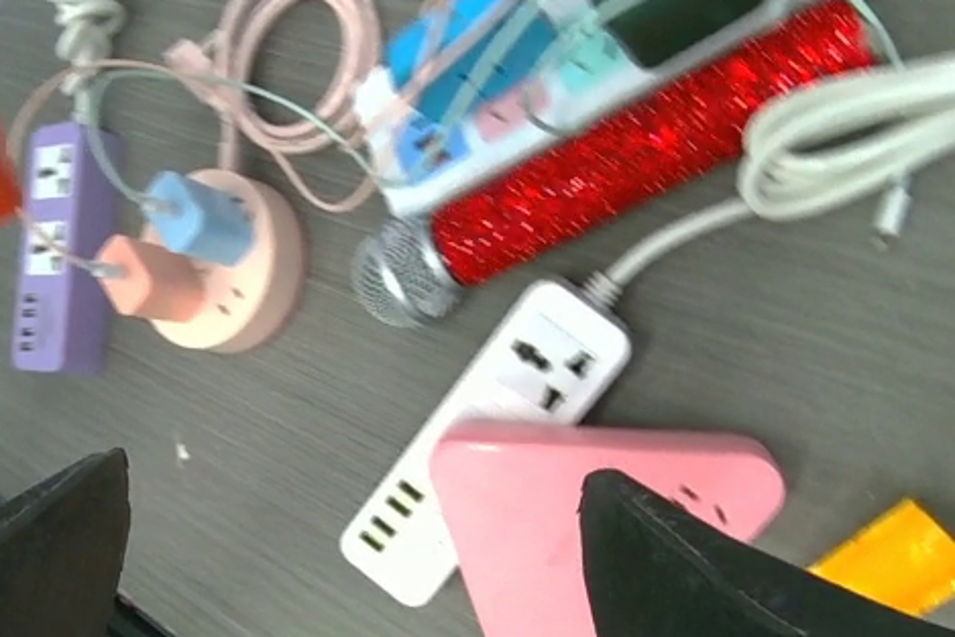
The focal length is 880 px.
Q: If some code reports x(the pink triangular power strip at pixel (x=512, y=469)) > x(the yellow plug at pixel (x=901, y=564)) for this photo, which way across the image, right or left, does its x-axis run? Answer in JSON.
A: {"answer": "left"}
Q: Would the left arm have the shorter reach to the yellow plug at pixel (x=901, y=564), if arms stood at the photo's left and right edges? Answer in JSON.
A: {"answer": "no"}
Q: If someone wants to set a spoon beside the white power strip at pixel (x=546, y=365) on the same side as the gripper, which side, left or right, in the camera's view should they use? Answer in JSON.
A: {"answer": "left"}
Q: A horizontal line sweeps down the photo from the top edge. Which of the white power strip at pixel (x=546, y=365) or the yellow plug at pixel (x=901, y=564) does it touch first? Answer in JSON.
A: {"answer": "the white power strip"}
